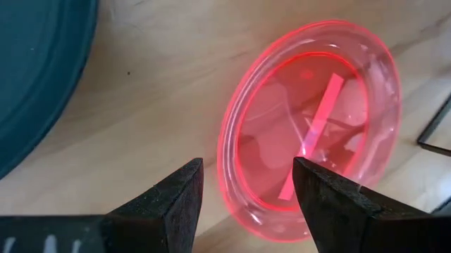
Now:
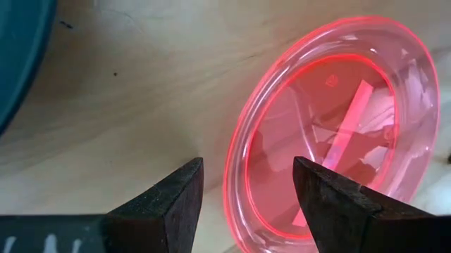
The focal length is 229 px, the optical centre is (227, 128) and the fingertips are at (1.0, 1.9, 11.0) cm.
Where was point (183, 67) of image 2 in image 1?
[179, 67]
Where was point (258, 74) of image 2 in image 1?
[241, 72]
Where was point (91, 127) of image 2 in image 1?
[111, 115]
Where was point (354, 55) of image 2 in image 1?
[324, 52]
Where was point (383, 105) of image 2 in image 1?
[353, 94]
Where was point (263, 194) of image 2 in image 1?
[252, 171]
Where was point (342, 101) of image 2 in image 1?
[316, 92]
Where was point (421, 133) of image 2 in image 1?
[388, 119]
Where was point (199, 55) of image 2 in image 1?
[191, 57]
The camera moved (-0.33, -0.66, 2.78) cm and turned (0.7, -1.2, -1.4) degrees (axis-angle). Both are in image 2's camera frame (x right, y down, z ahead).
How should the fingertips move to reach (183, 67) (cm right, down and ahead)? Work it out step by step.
Match in image 1: (179, 67)
Lens distortion: small
Without the rotation = (179, 67) rotated by (-0.7, 1.2, 1.4) degrees = (186, 69)
Parallax in x = 186 - 183 = 3 px, too small to triangulate
Estimated depth ≈ 10.0 cm
Right of the camera = (x - centre x) * depth / focal length = (183 - 227) * 10.0 / 229 = -1.9 cm
Down from the camera = (y - centre y) * depth / focal length = (67 - 128) * 10.0 / 229 = -2.7 cm
From the fingertips = (right, down, depth) - fingertips = (-1.9, -2.7, 10.0) - (1.0, 1.9, 11.0) = (-2.9, -4.6, -1.0) cm
If I closed now, would that point be between the fingertips? no
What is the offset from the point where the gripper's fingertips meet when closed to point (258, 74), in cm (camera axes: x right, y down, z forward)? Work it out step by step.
Match in image 1: (241, 72)
Lens distortion: small
Without the rotation = (241, 72) rotated by (-0.7, 1.2, 1.4) degrees = (247, 75)
Parallax in x = 247 - 258 = -11 px
Pixels from centre = 247 - 227 = 20 px
Depth = (focal length * move right - pixels from centre * move ahead) / parallax = (229 * (-0.33) - 20 * 2.78) / (-11) = (-75.57 - 55.6) / (-11) = -131.17 / (-11) = 11.9 cm
Right of the camera = (x - centre x) * depth / focal length = (258 - 227) * 11.9 / 229 = 1.6 cm
Down from the camera = (y - centre y) * depth / focal length = (74 - 128) * 11.9 / 229 = -2.8 cm
From the fingertips = (right, down, depth) - fingertips = (1.6, -2.8, 11.9) - (1.0, 1.9, 11.0) = (0.6, -4.7, 0.9) cm
If I closed now, would that point be between the fingertips? no
